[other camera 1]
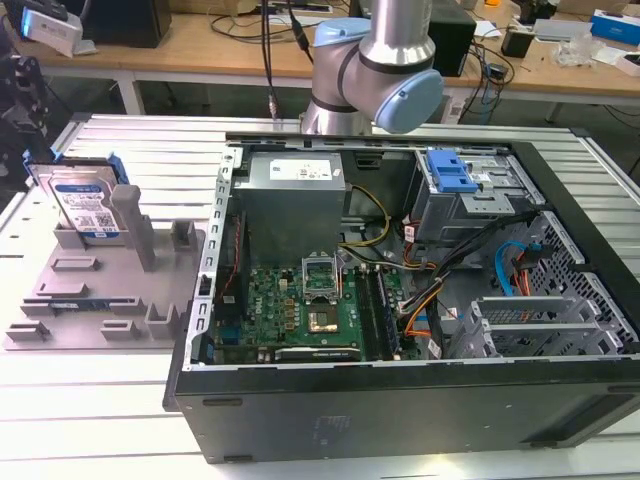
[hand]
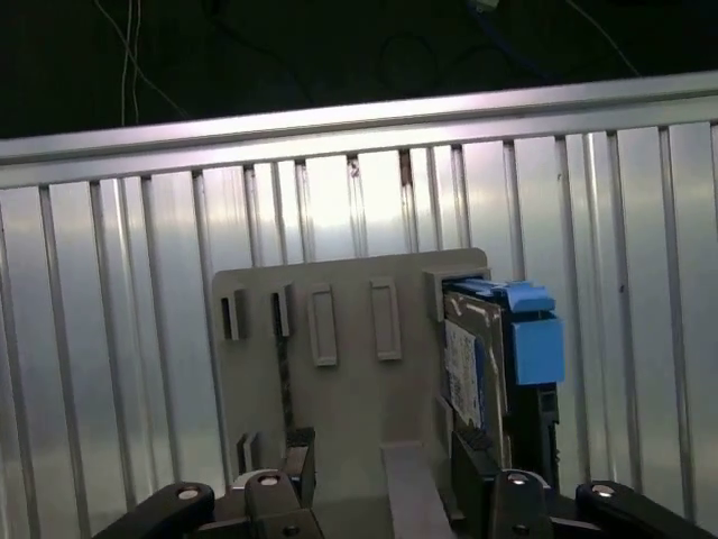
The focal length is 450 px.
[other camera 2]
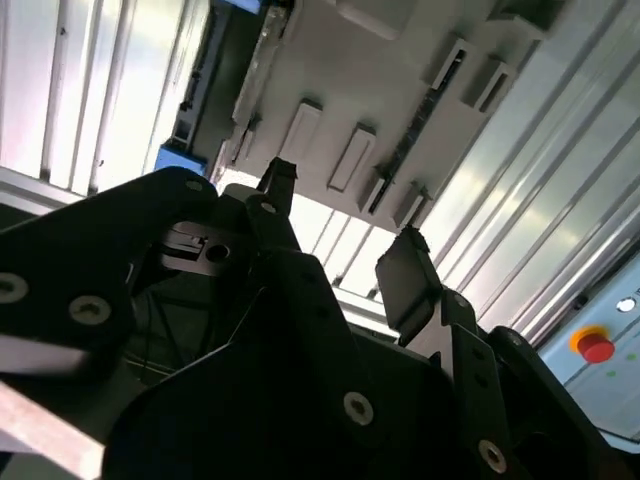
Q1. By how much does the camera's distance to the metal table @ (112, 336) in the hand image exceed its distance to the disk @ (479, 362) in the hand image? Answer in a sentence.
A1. Relative to the disk @ (479, 362) in the hand image, the metal table @ (112, 336) in the hand image is further back by 12.2 cm.

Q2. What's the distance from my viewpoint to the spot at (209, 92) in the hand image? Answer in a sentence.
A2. The camera's distance to the spot at (209, 92) in the hand image comes out to 115.2 cm.

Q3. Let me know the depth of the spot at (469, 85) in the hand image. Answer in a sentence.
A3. Seen from the camera, the spot at (469, 85) in the hand image lies at a depth of 113.7 cm.

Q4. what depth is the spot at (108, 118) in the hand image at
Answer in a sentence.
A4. The spot at (108, 118) in the hand image lies at roughly 115.6 cm from the camera.

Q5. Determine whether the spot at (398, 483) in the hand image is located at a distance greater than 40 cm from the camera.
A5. Nope

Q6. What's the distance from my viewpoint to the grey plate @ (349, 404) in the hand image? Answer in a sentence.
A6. Seen from the camera, the grey plate @ (349, 404) in the hand image lies at a depth of 33.6 cm.

